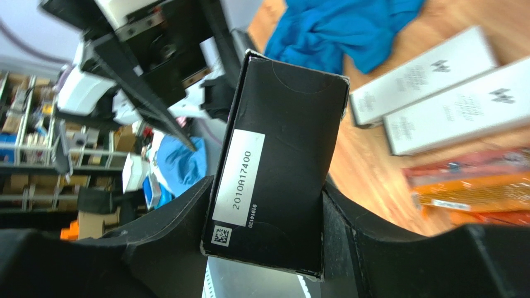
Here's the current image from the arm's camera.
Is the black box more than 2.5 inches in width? no
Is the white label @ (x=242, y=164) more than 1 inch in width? no
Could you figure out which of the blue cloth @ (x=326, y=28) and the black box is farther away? blue cloth
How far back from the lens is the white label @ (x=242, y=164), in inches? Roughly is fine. 5
